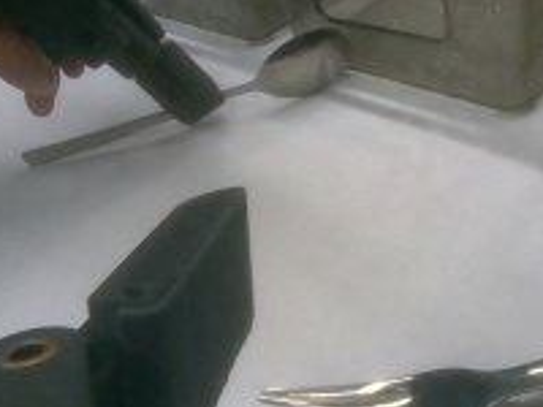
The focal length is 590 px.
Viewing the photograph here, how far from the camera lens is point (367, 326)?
19.6 cm

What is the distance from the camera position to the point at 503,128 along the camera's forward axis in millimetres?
246

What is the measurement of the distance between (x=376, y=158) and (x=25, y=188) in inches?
7.21

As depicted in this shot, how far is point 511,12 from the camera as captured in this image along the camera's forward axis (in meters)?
0.219

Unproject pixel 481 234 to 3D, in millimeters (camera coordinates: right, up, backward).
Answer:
(77, -12, -207)

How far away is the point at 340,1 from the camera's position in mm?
292

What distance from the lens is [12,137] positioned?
37.5 centimetres

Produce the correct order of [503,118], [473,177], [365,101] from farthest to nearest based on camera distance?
1. [365,101]
2. [503,118]
3. [473,177]

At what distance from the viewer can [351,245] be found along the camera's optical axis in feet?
0.738

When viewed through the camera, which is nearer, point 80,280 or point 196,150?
point 80,280

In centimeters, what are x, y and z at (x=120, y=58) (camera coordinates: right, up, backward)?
(-6.4, 6.4, -27.3)

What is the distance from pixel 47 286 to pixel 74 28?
106mm

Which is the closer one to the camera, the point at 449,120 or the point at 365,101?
the point at 449,120

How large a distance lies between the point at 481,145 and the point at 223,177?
0.390 ft

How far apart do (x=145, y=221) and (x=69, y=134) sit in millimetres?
110

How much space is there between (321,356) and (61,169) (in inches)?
7.77

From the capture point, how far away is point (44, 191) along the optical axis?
12.58 inches

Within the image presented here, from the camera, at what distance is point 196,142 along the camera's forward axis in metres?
0.312

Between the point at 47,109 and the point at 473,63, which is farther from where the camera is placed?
the point at 47,109

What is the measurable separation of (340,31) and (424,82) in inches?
2.12

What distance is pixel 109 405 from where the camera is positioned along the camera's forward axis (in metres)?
0.070

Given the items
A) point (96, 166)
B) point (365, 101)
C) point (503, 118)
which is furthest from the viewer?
point (96, 166)

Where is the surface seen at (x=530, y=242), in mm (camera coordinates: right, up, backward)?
(92, -14, -197)
